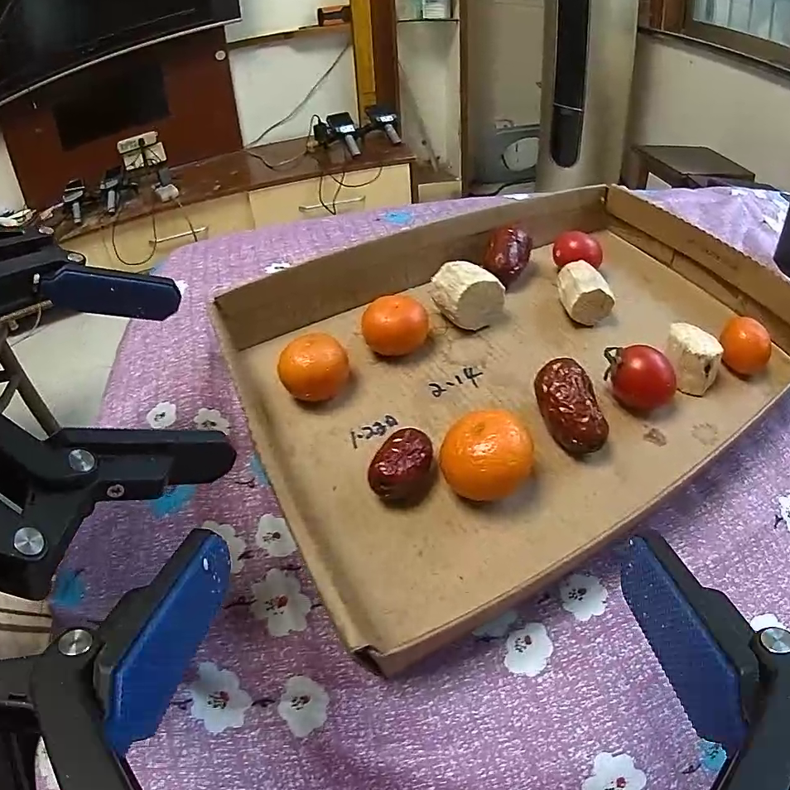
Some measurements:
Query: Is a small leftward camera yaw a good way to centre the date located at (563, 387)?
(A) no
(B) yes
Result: A
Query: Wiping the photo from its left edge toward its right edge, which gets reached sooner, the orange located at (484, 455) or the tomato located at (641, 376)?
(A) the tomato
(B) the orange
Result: B
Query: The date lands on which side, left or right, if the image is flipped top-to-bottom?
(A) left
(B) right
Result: B
